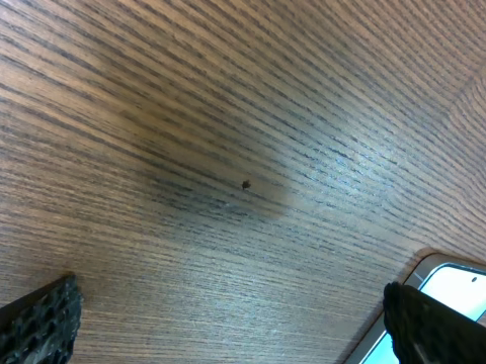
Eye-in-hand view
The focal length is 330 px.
The arm's lateral step to align the jaws with the phone is 11 centimetres right.
Measured along the approach axis, the fingertips are short of the phone by 5 centimetres.
